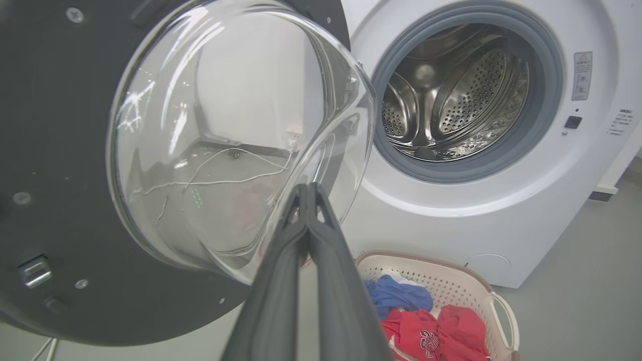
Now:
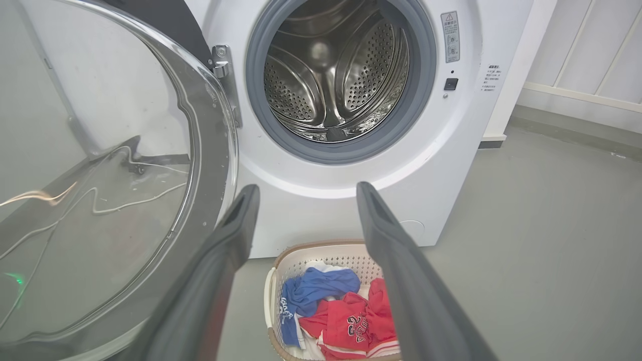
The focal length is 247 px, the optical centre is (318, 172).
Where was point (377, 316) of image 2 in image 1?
[452, 338]
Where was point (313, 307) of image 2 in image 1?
[385, 312]
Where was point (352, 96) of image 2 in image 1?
[448, 119]
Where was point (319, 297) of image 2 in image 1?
[392, 304]
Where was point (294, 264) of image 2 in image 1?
[370, 268]
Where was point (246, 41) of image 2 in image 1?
[379, 59]
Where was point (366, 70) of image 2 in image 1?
[468, 96]
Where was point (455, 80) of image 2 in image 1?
[578, 119]
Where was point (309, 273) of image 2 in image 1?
[384, 279]
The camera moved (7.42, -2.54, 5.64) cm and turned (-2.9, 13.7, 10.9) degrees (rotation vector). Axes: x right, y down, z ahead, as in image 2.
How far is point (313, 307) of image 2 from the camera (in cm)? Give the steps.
Match in image 1: (385, 312)
Lens distortion: small
Corrected for the turn = (385, 312) rotated by (2.9, -13.7, -10.9) degrees = (346, 282)
Parallax in x = 346 - 313 = 33 px
Pixels from centre = 346 - 318 = 28 px
Depth = (focal length × move right - pixels from centre × move ahead) / parallax = (247 × 7.42 - 28 × 5.64) / 33 = (1832.74 - 157.92) / 33 = 1674.82 / 33 = 50.8 cm
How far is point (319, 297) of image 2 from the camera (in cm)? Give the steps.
Match in image 1: (392, 304)
Lens distortion: small
Corrected for the turn = (392, 304) rotated by (2.9, -13.7, -10.9) degrees = (351, 273)
Parallax in x = 351 - 319 = 32 px
Pixels from centre = 351 - 318 = 33 px
Depth = (focal length × move right - pixels from centre × move ahead) / parallax = (247 × 7.42 - 33 × 5.64) / 32 = (1832.74 - 186.12) / 32 = 1646.62 / 32 = 51.5 cm
